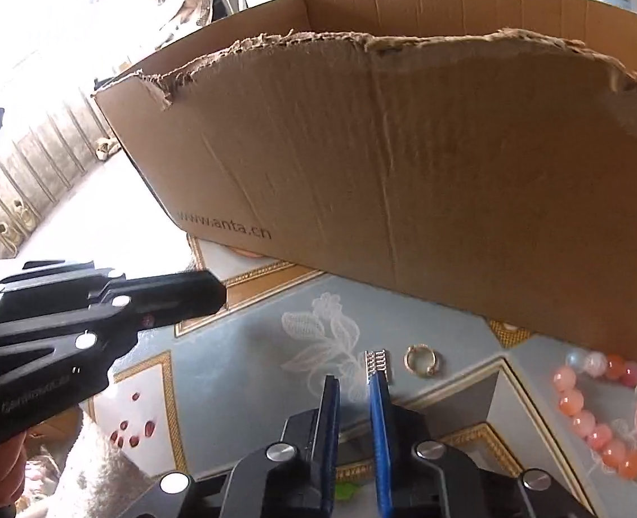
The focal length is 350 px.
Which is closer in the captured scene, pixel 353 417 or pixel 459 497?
pixel 459 497

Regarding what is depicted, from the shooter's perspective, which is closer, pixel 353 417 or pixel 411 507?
pixel 411 507

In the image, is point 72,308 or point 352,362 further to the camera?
point 352,362

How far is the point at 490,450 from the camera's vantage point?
103mm

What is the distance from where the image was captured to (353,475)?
0.109m

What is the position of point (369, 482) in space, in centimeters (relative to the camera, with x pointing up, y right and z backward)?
(-8.2, 1.8, -10.7)

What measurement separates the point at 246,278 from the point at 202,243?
0.054 m

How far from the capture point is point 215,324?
17.5 centimetres

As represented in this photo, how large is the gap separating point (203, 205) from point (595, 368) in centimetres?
20.9

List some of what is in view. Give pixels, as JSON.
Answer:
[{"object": "gold ring", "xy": [422, 361]}, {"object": "pink-orange bead bracelet", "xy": [609, 420]}]

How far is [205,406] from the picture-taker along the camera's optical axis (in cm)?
14.4

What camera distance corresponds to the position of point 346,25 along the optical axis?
0.294 meters

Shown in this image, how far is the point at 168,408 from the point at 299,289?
91mm

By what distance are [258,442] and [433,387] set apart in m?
0.075

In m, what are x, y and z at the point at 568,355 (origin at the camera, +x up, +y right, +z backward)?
(-0.038, 0.106, -0.115)

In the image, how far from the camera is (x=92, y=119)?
1.990 metres

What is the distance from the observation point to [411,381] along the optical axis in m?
0.130

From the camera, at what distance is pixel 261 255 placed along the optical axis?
0.649ft
